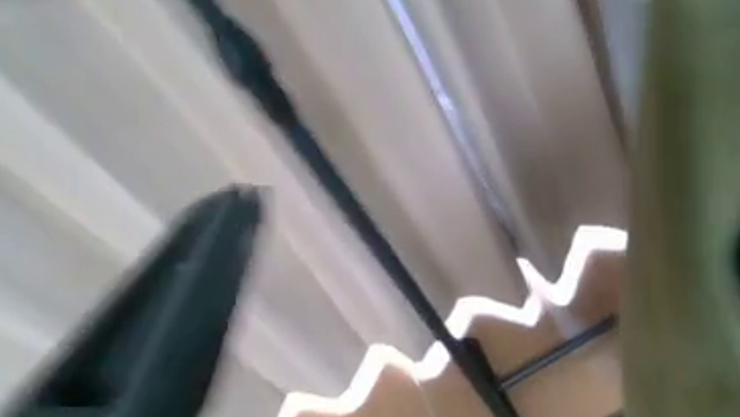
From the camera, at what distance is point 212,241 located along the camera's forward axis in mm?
163

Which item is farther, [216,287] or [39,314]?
[39,314]

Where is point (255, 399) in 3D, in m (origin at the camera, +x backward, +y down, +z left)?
(-1.267, 0.360, 0.213)

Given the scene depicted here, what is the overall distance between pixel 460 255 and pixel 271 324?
0.333 m

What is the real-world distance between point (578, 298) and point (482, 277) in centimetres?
19.1

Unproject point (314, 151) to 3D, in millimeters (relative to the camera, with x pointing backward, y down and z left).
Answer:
(-626, -52, 50)

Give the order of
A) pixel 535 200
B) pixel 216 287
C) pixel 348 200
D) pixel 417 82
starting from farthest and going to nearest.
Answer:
pixel 535 200, pixel 417 82, pixel 348 200, pixel 216 287

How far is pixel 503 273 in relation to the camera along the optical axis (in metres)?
1.168

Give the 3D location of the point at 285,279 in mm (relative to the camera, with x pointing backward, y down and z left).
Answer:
(-1076, 113, 132)

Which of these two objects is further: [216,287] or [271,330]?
[271,330]

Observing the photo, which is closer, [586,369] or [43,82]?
[43,82]

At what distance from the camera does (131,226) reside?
907mm

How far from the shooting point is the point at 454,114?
91.3 cm

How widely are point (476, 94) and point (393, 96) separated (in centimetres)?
11.6

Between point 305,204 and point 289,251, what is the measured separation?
0.136 m

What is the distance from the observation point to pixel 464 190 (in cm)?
100.9

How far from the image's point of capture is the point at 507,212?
42.40 inches

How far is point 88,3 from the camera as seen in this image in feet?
2.405

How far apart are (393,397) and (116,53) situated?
0.791 m

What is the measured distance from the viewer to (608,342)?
1.127 m

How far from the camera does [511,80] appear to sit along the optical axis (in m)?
0.955

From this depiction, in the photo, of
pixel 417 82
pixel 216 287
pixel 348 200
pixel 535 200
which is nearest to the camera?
pixel 216 287

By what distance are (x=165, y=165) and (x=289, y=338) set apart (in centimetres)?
40.4
